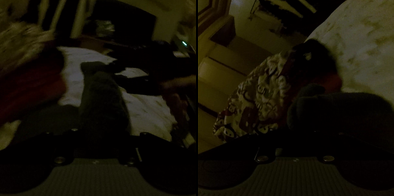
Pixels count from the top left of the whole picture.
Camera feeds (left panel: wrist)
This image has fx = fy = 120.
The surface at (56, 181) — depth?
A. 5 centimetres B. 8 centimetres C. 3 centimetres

A. 5 centimetres

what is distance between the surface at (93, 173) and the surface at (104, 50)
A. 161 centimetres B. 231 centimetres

A. 161 centimetres

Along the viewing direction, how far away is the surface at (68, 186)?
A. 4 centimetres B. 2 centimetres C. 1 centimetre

A. 4 centimetres

